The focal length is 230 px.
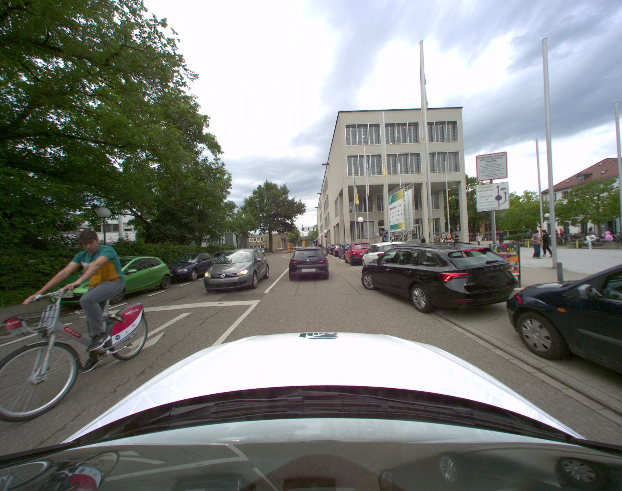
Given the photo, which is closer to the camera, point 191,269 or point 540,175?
point 191,269

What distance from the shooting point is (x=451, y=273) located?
439cm

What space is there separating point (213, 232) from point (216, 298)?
18.4 metres

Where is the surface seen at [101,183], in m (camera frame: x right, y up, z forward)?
(-12.02, 3.37, 13.08)

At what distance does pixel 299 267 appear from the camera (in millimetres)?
9341

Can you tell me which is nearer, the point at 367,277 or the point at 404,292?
the point at 404,292

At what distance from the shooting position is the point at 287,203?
194ft

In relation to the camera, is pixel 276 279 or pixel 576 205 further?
pixel 576 205

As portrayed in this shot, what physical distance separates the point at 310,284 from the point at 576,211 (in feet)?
91.3

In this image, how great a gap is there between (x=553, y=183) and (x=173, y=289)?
16.5 m

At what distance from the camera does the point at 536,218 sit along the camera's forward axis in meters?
25.2

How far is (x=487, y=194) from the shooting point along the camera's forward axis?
6309 centimetres

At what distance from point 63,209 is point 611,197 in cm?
3656

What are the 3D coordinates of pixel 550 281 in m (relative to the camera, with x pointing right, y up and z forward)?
(3.05, -0.48, 3.02)

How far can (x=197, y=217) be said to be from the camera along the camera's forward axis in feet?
64.2

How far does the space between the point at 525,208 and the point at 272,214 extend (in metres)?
52.2

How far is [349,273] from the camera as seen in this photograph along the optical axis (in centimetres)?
1155

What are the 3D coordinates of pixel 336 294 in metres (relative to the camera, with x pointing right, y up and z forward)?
(0.63, -1.49, 7.00)

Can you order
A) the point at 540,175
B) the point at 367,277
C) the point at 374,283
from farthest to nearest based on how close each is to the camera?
the point at 540,175 → the point at 367,277 → the point at 374,283

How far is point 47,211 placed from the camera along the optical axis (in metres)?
8.23

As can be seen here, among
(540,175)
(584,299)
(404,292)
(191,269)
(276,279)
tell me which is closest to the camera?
(584,299)

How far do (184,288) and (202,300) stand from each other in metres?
3.23

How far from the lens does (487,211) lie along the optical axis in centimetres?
6180
